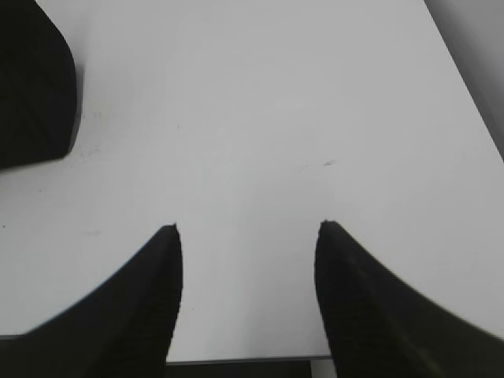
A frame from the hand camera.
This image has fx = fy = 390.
**Question:** Give me the range from the camera to the bag at (31, 79). Answer in a sentence.
**Answer:** From where the picture was taken, the bag at (31, 79) is about 357 millimetres away.

**Question:** Before approaching the bag at (31, 79), how far must I move horizontally and vertically to be lined up? Answer in a sentence.
**Answer:** To aim the arm at the bag at (31, 79), jog it 196 millimetres left and 5 millimetres up.

